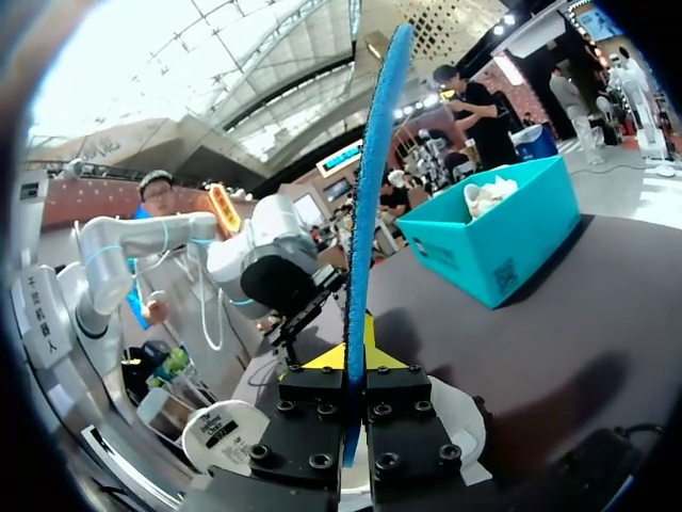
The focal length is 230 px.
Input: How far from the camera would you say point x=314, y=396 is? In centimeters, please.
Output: From the lens, point x=314, y=396 is about 7.0 centimeters away.
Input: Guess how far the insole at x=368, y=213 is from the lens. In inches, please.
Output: From the lens, the insole at x=368, y=213 is about 2.7 inches away.
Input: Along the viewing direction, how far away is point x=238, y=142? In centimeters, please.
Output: The depth of point x=238, y=142 is 497.2 centimeters.
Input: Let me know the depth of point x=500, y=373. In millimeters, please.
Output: From the viewpoint of this photo, point x=500, y=373 is 193 millimeters away.
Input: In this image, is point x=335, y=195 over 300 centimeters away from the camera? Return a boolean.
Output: true
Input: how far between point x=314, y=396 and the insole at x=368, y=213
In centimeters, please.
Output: Measured in 3D, the distance from point x=314, y=396 to the insole at x=368, y=213 is 6.6 centimeters.
